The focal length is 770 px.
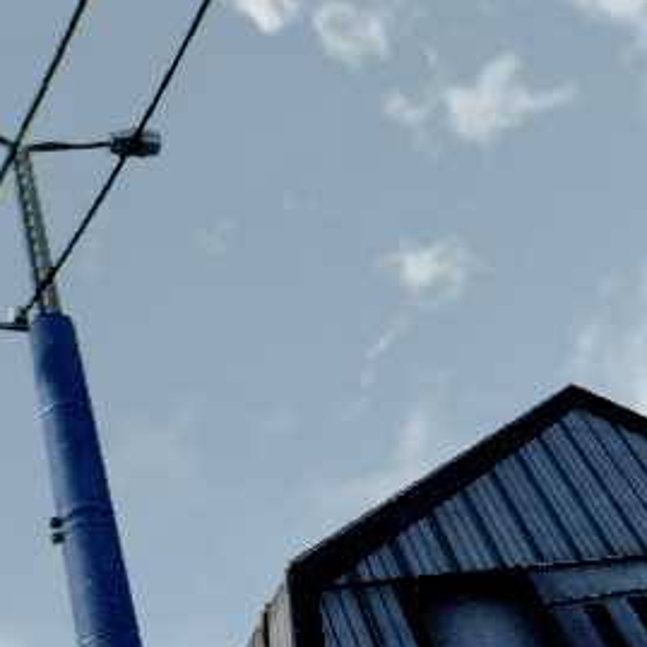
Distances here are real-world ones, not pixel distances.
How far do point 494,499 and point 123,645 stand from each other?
16123 mm

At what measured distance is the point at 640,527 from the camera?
19370 millimetres

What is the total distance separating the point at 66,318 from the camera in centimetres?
467

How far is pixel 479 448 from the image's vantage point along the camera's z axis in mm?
19246

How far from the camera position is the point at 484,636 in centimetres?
1515

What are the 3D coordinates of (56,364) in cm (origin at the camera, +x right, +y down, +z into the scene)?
(-135, 28, 434)

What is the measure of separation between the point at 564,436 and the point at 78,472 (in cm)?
1976

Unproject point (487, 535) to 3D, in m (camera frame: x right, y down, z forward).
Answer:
(3.80, 5.01, 17.01)

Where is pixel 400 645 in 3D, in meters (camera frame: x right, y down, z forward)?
(1.43, 6.16, 13.70)

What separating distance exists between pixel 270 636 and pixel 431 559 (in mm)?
3809

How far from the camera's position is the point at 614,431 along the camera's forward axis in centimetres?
2289

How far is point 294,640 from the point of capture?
12660 millimetres

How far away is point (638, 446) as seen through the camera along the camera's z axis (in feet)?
74.7

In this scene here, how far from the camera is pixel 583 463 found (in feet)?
68.4

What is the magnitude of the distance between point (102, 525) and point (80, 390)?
888mm

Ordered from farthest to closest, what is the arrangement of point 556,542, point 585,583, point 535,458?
1. point 535,458
2. point 556,542
3. point 585,583

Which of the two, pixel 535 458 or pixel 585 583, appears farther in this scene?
pixel 535 458

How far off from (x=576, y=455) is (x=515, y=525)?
14.4 ft

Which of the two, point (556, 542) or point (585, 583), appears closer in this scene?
point (585, 583)

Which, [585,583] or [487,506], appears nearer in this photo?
[585,583]

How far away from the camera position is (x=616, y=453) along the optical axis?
2193 centimetres

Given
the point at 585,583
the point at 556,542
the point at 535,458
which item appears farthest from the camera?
the point at 535,458

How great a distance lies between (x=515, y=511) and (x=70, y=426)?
15.8 meters
